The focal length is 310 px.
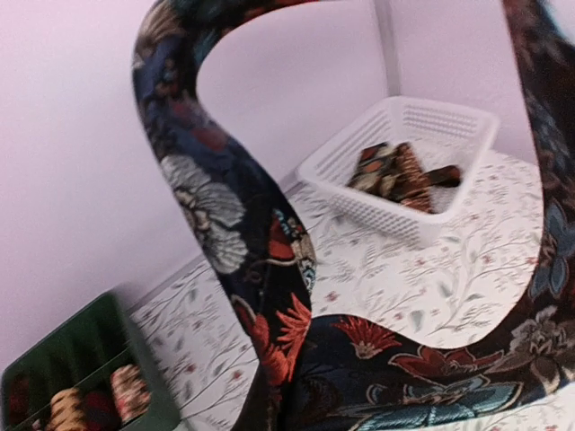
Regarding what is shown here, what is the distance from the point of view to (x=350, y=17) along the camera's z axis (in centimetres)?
58.4

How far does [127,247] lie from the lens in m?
0.477

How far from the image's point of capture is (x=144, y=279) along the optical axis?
521 mm

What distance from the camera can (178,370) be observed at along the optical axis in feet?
1.262

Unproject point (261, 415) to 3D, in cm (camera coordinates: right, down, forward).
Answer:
(-0.5, 4.7, 6.0)

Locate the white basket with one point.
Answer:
(450, 117)

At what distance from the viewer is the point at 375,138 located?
0.615m

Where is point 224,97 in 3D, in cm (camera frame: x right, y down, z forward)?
(-10.3, -19.3, 49.1)

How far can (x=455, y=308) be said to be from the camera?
34.9 centimetres

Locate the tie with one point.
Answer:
(225, 206)

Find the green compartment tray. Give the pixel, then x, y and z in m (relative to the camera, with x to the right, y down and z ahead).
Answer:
[80,360], at (-0.320, 0.234, 0.367)

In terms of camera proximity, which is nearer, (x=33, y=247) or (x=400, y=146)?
(x=33, y=247)

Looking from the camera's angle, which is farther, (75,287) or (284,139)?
(284,139)

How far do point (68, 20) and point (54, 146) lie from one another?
181 mm

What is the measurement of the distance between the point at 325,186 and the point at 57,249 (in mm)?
438

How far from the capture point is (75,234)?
1.345 ft

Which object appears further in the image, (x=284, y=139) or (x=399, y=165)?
(x=284, y=139)

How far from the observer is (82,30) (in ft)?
1.011

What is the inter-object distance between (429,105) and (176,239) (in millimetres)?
575

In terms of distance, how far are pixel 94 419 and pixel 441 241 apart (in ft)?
1.781
